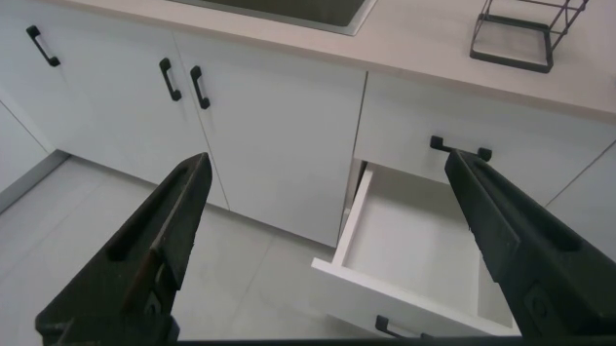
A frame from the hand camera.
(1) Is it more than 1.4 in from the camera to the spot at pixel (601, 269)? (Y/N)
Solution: Y
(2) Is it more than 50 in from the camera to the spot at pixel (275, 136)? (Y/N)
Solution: N
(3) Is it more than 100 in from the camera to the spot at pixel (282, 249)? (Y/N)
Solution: N
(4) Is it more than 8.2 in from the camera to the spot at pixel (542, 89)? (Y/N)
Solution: Y
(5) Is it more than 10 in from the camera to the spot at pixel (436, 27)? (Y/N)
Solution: Y
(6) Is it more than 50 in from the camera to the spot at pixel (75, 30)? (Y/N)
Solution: N
